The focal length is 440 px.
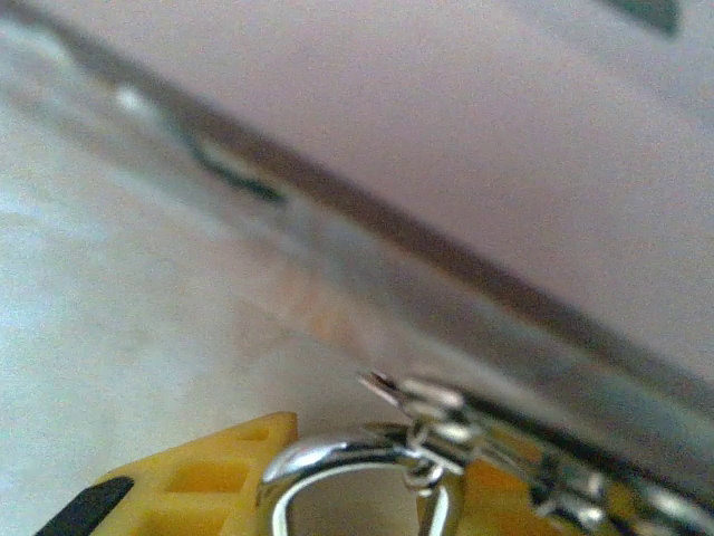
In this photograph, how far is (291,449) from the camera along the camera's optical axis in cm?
7.4

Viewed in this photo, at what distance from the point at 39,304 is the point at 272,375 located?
0.173 feet

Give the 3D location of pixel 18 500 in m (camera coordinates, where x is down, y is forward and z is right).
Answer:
(0.046, 0.088, -0.067)

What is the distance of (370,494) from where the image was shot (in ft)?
0.31

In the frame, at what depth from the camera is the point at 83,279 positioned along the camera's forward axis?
0.10m

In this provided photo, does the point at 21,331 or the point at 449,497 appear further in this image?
the point at 21,331

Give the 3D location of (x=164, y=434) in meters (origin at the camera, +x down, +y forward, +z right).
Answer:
(0.035, 0.094, -0.040)

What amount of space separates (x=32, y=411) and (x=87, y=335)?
0.02 meters

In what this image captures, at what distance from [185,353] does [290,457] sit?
3.8cm

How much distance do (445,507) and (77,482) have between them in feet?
0.25

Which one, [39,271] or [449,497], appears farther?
[39,271]

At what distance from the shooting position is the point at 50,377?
0.303ft

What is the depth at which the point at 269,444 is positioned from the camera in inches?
2.94

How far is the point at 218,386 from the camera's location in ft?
0.32

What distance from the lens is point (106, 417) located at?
0.09 meters

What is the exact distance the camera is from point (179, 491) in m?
0.07

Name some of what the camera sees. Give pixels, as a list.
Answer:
- pink tin box (469, 123)
